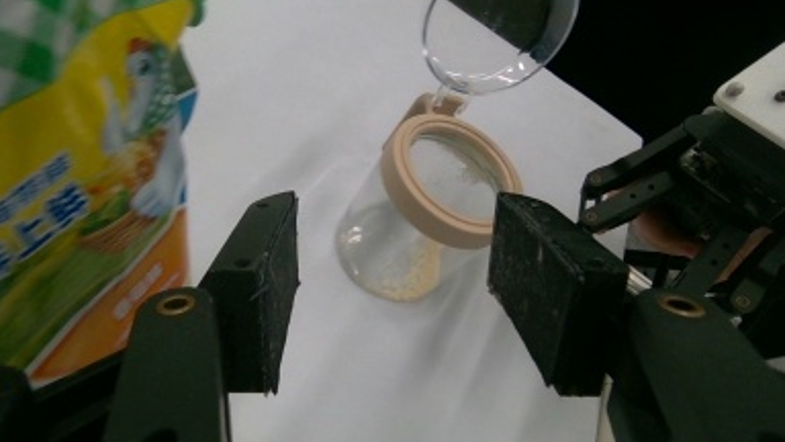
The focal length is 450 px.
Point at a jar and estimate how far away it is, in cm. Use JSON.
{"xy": [416, 226], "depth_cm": 22.1}
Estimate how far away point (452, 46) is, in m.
0.240
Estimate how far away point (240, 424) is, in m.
0.218
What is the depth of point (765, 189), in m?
0.204
